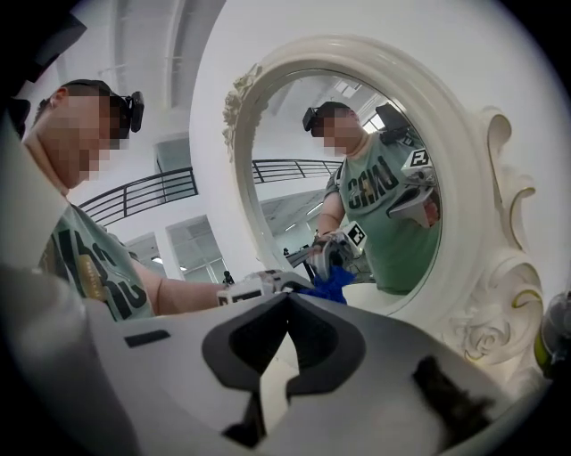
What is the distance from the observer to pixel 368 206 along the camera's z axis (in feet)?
1.682

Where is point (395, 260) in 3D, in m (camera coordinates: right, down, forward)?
(0.431, 0.129, 0.434)

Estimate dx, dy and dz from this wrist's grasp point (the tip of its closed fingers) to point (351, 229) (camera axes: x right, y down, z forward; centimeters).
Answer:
(20.4, -4.7, 27.4)

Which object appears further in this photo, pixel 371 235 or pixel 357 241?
pixel 371 235

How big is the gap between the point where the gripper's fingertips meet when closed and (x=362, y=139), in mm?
678

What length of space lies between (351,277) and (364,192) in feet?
1.247

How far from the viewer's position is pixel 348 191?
1.955ft

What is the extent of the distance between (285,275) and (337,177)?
1.964 ft

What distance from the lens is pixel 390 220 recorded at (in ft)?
1.414

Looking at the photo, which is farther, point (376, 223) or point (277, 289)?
point (376, 223)

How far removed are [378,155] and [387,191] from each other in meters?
0.158

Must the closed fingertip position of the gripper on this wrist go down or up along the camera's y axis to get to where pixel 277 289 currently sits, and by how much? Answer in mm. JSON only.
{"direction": "down", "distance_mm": 69}

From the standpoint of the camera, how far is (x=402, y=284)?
1.352 feet

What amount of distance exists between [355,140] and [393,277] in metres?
0.605

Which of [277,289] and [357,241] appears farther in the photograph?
[357,241]

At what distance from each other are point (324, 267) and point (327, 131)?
0.546 m

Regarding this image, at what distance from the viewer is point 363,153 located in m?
0.503

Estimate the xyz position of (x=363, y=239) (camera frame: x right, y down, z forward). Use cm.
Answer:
(24.4, 3.6, 38.5)

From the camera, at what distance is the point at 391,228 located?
43.2 cm

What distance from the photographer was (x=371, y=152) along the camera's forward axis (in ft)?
1.545

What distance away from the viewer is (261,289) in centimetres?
21.4

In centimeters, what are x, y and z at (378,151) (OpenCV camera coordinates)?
(37.9, -30.8, 44.2)

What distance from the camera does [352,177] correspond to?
1.863 ft

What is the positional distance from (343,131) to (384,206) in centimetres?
35.5

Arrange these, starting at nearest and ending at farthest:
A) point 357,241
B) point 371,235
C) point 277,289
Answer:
point 277,289
point 357,241
point 371,235

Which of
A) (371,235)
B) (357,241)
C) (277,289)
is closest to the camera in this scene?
(277,289)
